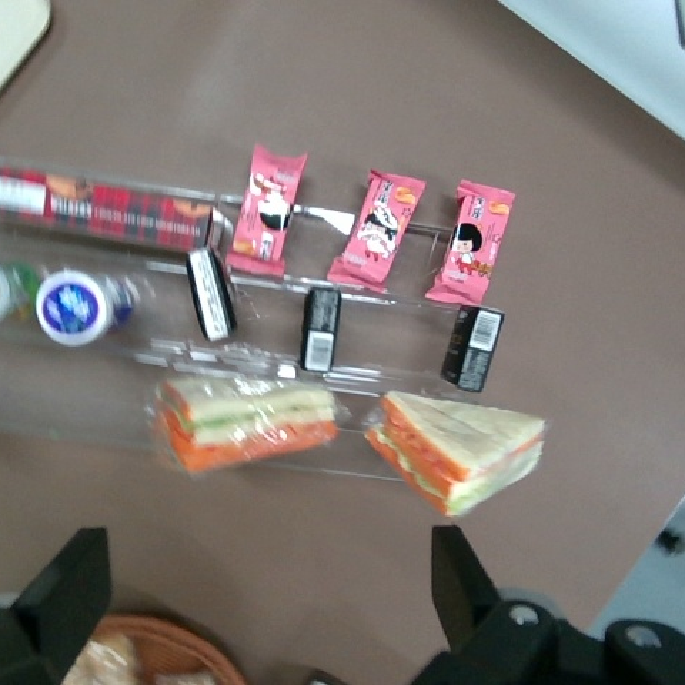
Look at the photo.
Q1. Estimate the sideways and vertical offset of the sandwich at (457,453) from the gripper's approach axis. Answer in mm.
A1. right by 108 mm / down by 49 mm

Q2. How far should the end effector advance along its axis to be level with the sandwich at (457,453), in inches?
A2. 8.5 in

